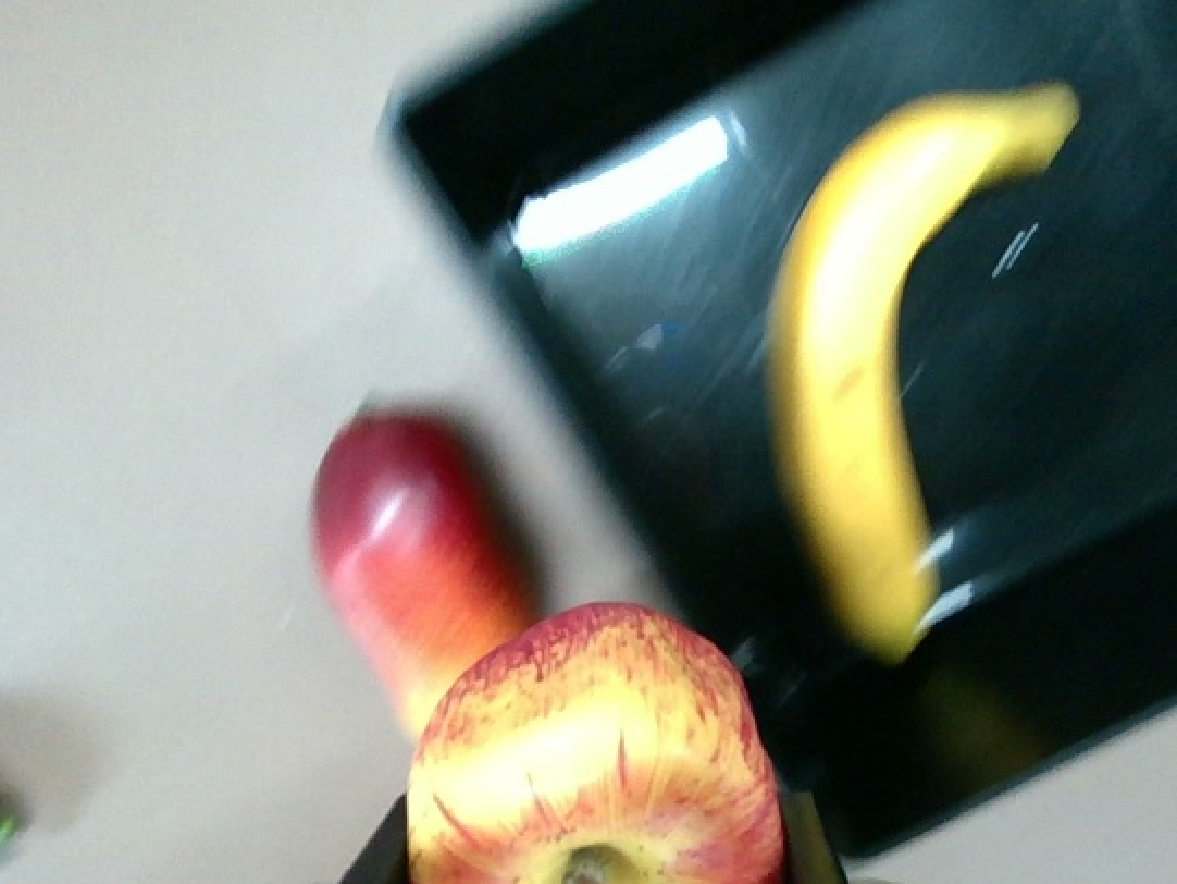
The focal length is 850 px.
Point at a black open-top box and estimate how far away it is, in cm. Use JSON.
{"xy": [1125, 323], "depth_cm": 30.6}
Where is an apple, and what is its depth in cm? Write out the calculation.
Position in the image: (599, 841)
Endpoints: (410, 814), (777, 814)
Apparent span = 777 − 410 = 367 px
Real span ≈ 5.8 cm
Depth = focal length × real span / apparent span = 850 × 5.8 / 367 = 13.4 cm
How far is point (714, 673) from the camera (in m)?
0.145
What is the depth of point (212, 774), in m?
0.346
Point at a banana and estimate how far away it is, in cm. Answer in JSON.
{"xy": [903, 177], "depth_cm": 26.4}
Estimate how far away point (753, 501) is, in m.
0.321
